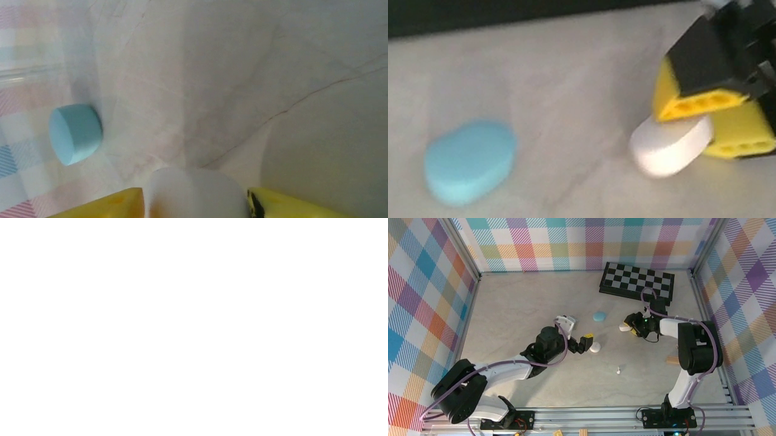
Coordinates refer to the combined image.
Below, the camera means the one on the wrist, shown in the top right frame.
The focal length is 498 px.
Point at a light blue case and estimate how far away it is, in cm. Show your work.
Location: (470, 161)
Endpoints: (427, 184), (516, 138)
Span in the image = √((516 - 427)² + (184 - 138)²) = 100 px
Real span ≈ 6.0 cm
Distance = focal length × real span / span in the image = 498 × 6.0 / 100 = 29.9 cm
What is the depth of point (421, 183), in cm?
30.3
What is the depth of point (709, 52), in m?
0.291
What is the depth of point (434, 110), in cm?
35.0
